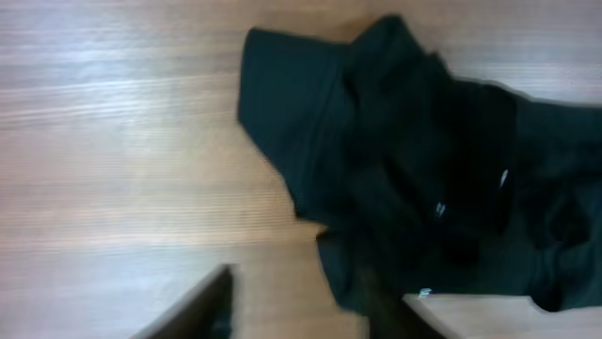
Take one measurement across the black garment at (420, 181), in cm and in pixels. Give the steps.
Actual size ~ 20.4 cm
Edge pixels: (419, 47), (422, 288)
Size in the image = sqrt((422 - 419)**2 + (288 - 47)**2) = 241 px
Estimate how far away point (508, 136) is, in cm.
22.2
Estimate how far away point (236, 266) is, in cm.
26.7
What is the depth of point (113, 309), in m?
0.262
